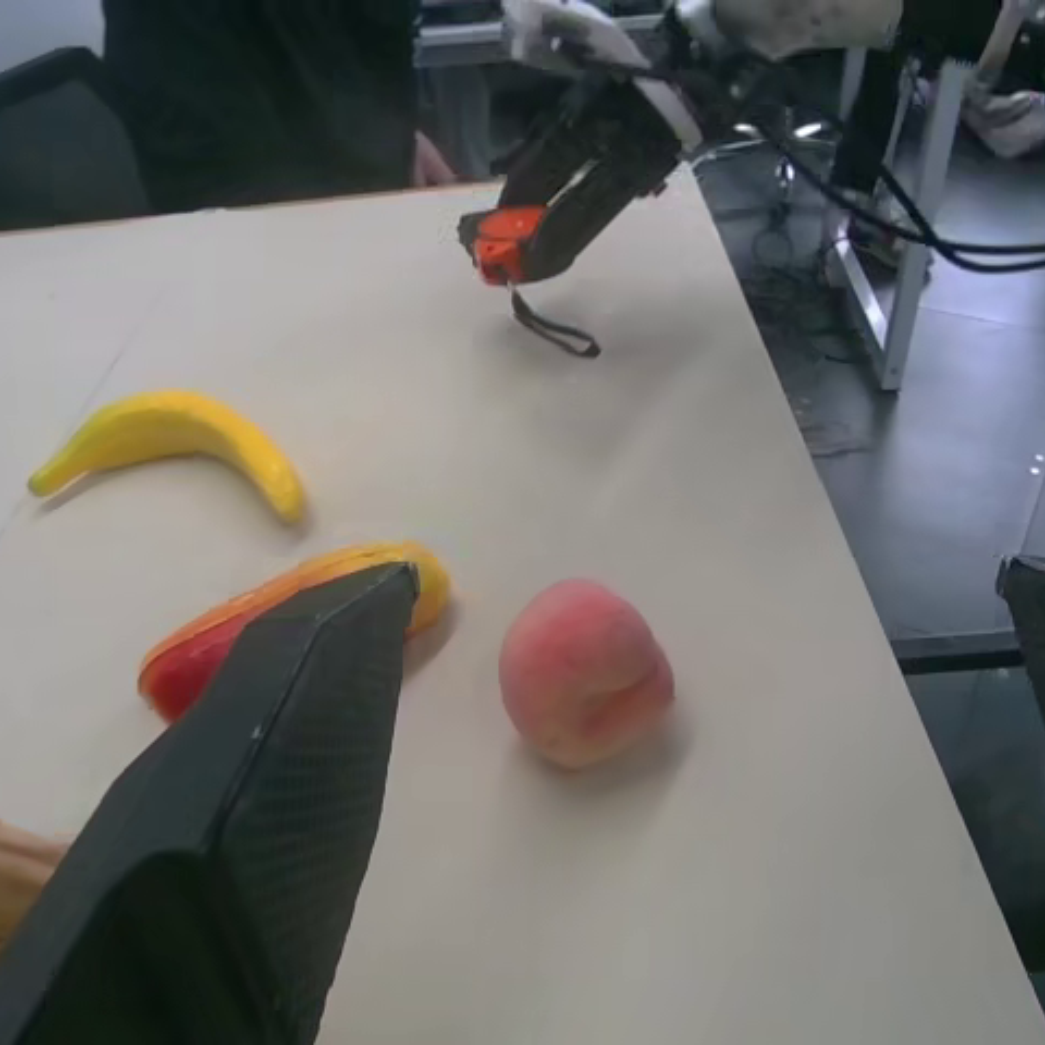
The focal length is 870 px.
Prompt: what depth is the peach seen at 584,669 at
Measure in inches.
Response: Roughly 10.4 inches.

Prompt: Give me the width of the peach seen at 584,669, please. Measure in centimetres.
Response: Roughly 5.3 centimetres.

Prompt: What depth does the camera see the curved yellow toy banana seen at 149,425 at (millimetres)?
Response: Roughly 445 millimetres.

